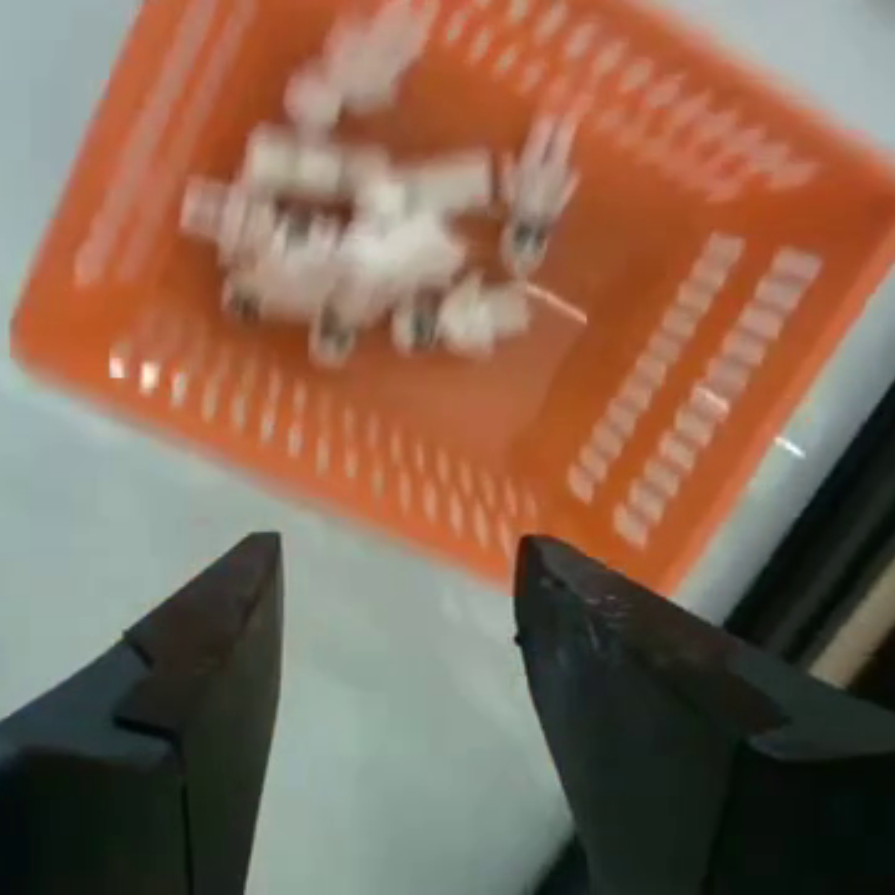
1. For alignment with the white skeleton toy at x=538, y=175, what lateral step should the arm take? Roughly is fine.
4 centimetres right
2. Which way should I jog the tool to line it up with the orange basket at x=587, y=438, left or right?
Right
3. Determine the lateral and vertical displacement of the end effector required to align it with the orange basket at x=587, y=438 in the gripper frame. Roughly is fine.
6 centimetres right and 2 centimetres down
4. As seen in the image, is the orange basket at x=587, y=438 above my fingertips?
Yes
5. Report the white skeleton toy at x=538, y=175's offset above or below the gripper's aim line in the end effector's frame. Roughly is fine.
5 centimetres up
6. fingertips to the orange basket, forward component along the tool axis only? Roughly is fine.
Approximately 11 centimetres
